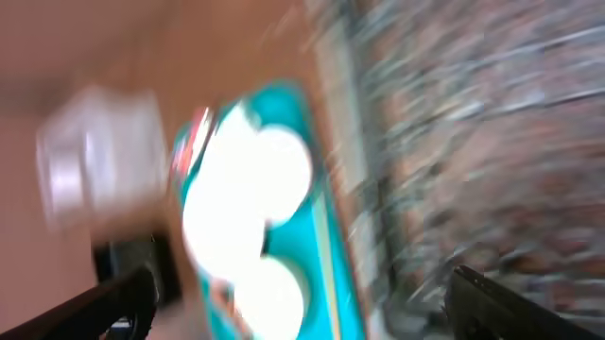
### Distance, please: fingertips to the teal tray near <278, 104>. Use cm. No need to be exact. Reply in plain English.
The distance from the fingertips to the teal tray near <278, 104> is 39 cm.

